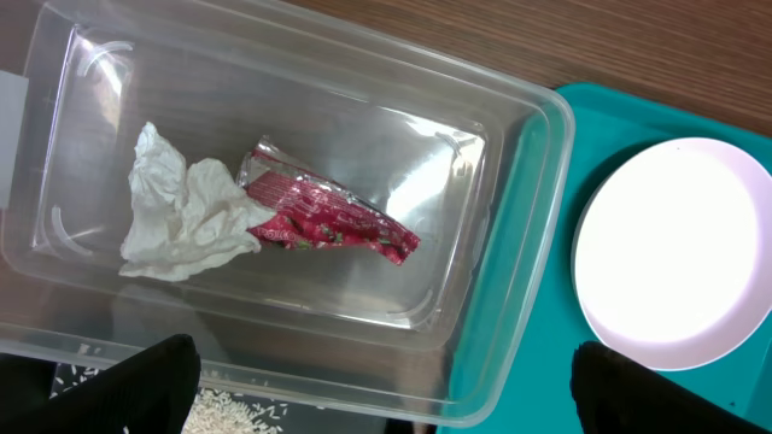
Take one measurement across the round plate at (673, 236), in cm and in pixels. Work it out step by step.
Real size ≈ 18.5 cm
Edge pixels: (672, 140), (672, 369)
Size in pixels = 369 - 140 = 229 px
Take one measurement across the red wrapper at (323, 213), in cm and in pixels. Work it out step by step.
Real size ≈ 5.0 cm
Edge pixels: (302, 248), (341, 186)
Size in pixels = sqrt((341 - 302)^2 + (248 - 186)^2) = 73 px
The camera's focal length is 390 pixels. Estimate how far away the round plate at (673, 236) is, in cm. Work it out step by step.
Depth = focal length * real size / size in pixels = 390 * 18.5 / 229 = 31.5 cm
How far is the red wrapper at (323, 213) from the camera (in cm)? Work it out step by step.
Depth = focal length * real size / size in pixels = 390 * 5.0 / 73 = 26.7 cm
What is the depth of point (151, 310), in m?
0.28
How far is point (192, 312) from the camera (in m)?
0.29
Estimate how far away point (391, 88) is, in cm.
28.4
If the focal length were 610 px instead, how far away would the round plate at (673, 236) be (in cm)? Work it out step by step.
Depth = focal length * real size / size in pixels = 610 * 18.5 / 229 = 49.3 cm
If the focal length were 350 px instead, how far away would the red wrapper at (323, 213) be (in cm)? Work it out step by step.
Depth = focal length * real size / size in pixels = 350 * 5.0 / 73 = 24.0 cm
